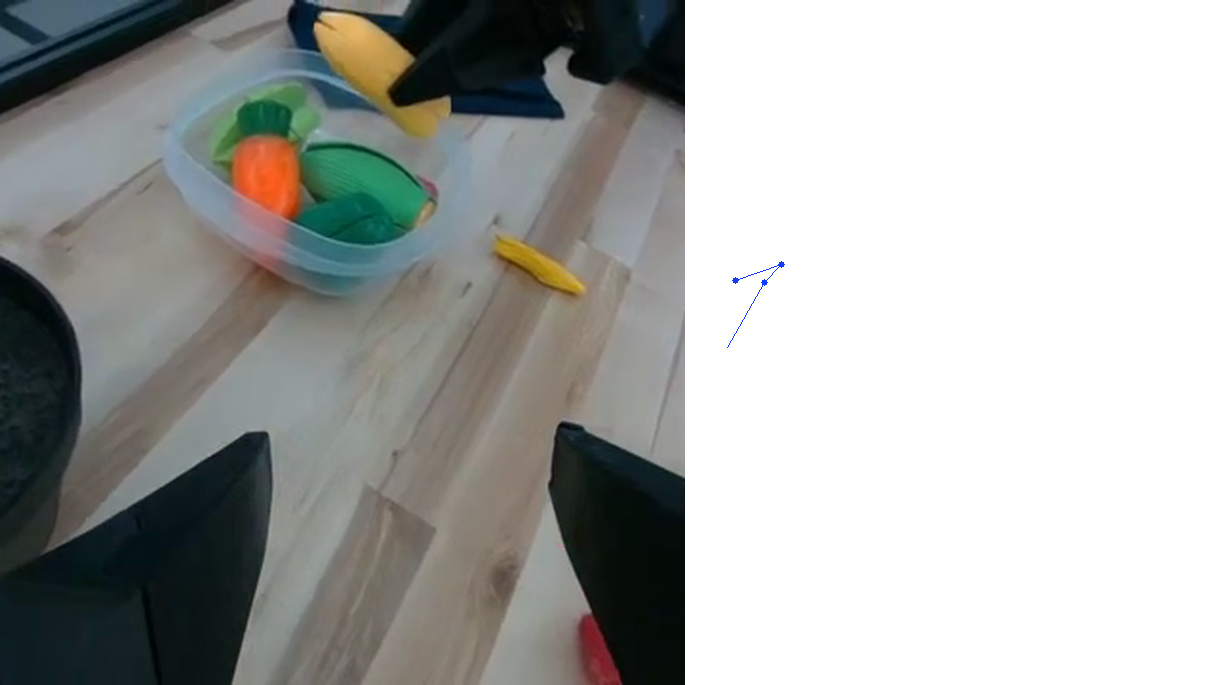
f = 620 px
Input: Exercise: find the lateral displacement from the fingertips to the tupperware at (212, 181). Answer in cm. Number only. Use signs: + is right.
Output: -8.6
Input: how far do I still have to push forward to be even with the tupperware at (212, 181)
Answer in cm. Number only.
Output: 24.7
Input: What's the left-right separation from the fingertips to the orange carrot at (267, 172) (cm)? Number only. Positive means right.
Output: -5.8
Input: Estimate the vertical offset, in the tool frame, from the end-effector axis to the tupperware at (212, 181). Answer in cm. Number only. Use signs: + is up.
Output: 2.7
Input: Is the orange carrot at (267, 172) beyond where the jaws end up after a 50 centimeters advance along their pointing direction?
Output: No
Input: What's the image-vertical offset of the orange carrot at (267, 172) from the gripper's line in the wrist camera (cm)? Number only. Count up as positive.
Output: 3.1
